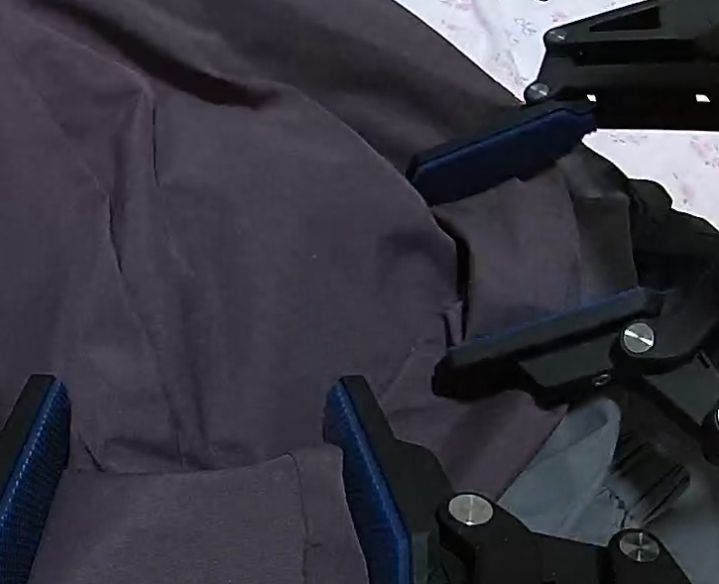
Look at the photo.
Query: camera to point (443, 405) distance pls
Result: 13.3 centimetres.
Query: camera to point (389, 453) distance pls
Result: 9.4 centimetres.
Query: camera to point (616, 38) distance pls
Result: 13.5 centimetres.
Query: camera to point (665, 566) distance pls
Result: 7.7 centimetres.
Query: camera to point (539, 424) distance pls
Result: 13.0 centimetres.
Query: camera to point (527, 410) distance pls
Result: 13.1 centimetres.
